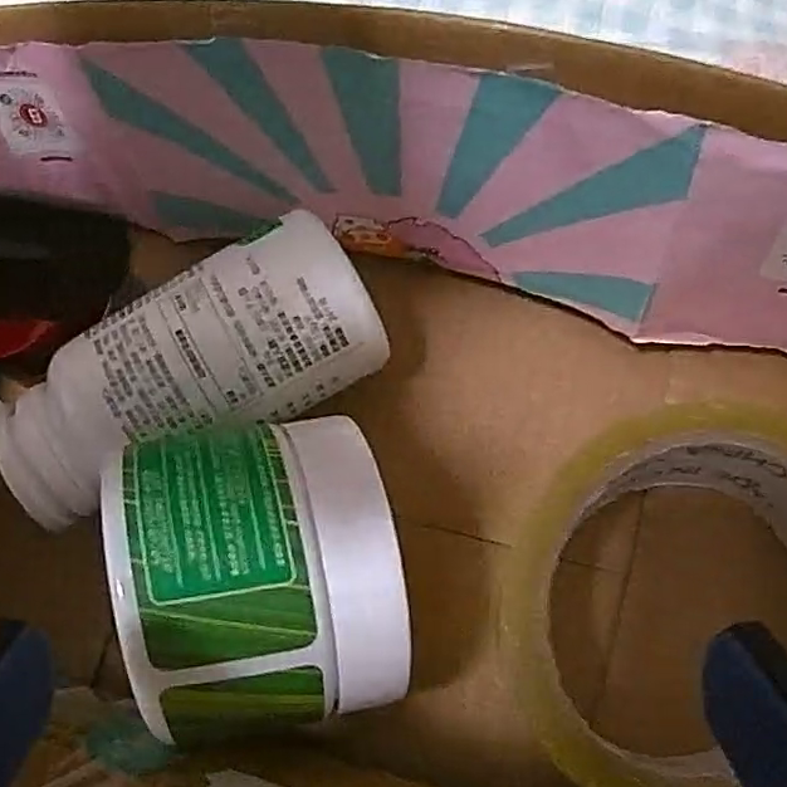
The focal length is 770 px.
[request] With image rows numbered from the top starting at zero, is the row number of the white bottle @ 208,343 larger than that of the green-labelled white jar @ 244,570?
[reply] no
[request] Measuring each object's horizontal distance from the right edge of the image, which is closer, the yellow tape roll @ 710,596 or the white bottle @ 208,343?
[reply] the yellow tape roll
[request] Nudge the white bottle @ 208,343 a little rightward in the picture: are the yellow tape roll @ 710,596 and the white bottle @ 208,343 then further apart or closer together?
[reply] closer together
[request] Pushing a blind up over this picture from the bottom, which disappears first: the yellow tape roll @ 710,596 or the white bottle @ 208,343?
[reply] the yellow tape roll
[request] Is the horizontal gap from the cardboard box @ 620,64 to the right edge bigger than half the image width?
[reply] no
